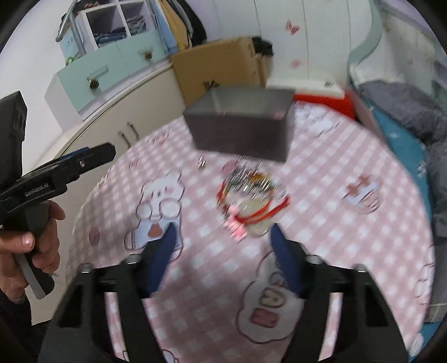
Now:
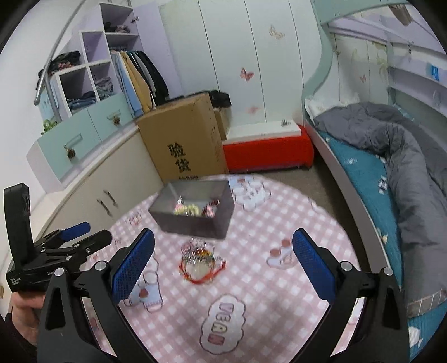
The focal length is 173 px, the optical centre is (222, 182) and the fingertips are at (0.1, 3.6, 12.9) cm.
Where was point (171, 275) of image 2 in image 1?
[202, 206]
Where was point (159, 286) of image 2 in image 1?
[181, 222]
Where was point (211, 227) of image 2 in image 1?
[270, 141]
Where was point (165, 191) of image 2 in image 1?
[206, 99]
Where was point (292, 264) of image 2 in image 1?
[372, 208]
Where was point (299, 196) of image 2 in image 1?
[369, 134]
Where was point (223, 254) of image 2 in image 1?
[285, 182]
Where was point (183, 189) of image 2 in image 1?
[230, 101]
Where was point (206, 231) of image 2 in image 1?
[261, 149]
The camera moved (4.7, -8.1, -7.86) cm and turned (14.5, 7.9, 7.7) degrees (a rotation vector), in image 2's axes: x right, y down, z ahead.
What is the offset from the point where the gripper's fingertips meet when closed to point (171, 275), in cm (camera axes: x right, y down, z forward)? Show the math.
Match in image 1: (202, 206)
Lens distortion: too large to triangulate
Depth by eye ≈ 25.9 cm
Right of the camera ≈ -8.9 cm
Down from the camera ≈ 16.1 cm
From the fingertips = (right, down, depth) - fingertips = (-8.9, 16.1, 25.9) - (0.1, 3.6, 12.9) = (-9.0, 12.5, 13.0) cm
Would closing now pinch that exact spot? no
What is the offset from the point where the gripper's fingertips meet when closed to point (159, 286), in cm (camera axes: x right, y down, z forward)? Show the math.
Match in image 1: (181, 222)
Lens distortion: too large to triangulate
Depth by eye ≈ 24.2 cm
Right of the camera ≈ -10.9 cm
Down from the camera ≈ 18.0 cm
From the fingertips = (right, down, depth) - fingertips = (-10.9, 18.0, 24.2) - (0.1, 3.6, 12.9) = (-11.0, 14.4, 11.3) cm
Would closing now pinch that exact spot? no
